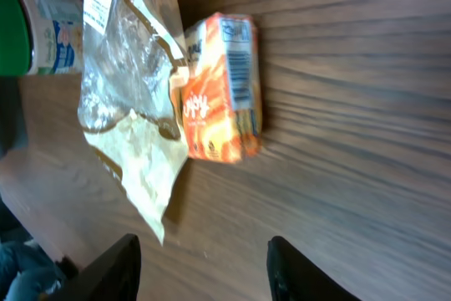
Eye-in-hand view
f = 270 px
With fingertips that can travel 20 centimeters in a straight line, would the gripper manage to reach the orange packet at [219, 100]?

yes

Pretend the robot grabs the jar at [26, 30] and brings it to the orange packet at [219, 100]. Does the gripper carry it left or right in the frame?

right

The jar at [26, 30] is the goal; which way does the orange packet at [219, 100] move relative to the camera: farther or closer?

farther

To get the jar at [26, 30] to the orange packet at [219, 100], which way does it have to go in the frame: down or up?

down

